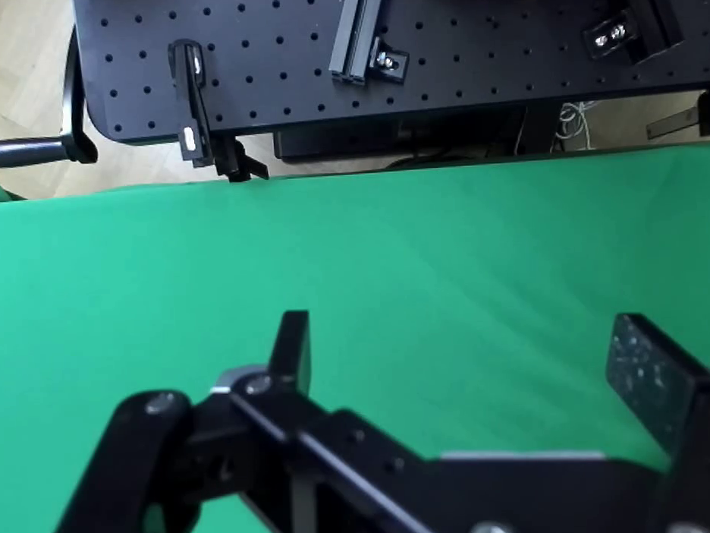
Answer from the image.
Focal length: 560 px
Point to the green-covered table.

(120,294)

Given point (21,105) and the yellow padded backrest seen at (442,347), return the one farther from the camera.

Yellow padded backrest not visible.

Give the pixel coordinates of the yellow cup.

Not in view.

What's the z-distance of point (14,98) from the camera?

Approx. 133.3 cm.

